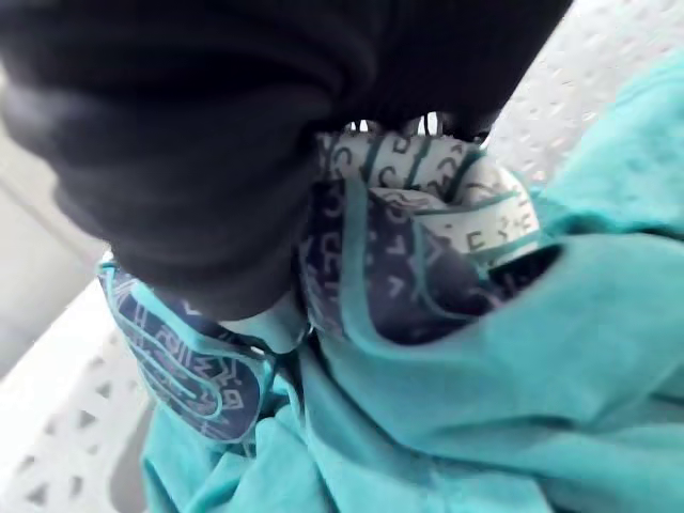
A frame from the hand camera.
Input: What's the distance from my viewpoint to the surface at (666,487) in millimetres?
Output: 68 millimetres
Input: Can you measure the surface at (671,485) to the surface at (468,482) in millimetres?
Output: 41 millimetres
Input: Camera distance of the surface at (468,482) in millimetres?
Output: 77 millimetres
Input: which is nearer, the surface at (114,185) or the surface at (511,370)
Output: the surface at (114,185)
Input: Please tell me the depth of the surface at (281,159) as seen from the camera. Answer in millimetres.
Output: 62 millimetres
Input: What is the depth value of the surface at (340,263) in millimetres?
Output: 75 millimetres
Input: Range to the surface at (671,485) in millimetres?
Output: 68 millimetres
